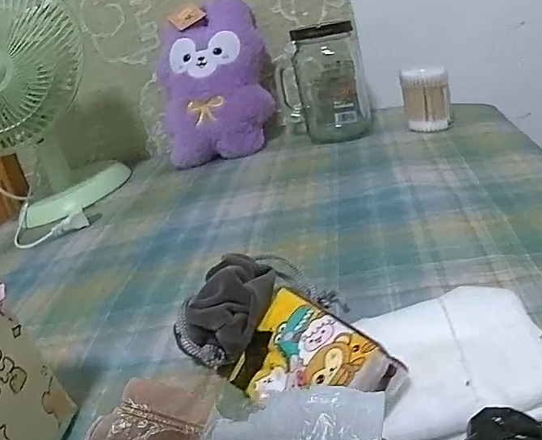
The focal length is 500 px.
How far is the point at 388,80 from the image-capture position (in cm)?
65.4

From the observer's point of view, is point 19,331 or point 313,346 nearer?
point 313,346

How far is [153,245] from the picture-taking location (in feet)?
1.400

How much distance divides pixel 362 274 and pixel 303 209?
12.6 centimetres

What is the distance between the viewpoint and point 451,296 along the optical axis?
0.694ft

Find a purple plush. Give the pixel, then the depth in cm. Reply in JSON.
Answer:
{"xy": [214, 79], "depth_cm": 58.6}

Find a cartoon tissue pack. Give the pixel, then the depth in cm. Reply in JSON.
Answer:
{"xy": [315, 350], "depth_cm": 18.1}

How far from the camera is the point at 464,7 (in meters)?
0.594

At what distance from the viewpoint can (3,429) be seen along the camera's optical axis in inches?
7.45

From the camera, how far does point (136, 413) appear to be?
0.410 ft

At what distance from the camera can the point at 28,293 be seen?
1.374 ft

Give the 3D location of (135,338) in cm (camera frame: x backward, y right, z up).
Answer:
(-30.1, -8.7, -7.2)

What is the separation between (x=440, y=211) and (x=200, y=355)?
213mm

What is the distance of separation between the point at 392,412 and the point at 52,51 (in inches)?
20.93

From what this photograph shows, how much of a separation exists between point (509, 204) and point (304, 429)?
0.984ft

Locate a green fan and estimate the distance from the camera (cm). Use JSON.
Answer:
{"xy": [0, 68], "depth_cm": 48.5}

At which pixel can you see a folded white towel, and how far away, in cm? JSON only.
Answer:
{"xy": [474, 354], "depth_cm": 18.4}

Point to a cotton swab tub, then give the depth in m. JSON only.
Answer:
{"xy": [424, 101], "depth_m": 0.543}

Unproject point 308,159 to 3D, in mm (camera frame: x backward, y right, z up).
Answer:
(-541, 39, 67)

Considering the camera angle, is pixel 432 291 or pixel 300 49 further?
pixel 300 49

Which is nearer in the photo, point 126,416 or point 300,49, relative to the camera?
point 126,416

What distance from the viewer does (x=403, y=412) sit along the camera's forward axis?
17.2 centimetres

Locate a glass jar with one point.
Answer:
[328, 79]
